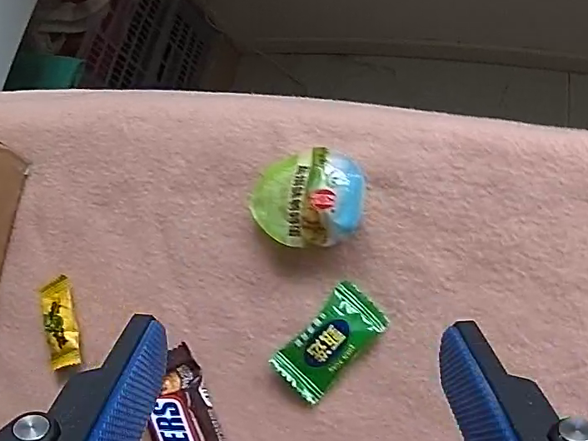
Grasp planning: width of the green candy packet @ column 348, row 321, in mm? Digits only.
21

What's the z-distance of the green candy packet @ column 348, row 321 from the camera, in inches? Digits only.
7.6

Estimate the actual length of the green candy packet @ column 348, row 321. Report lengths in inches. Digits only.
1.8

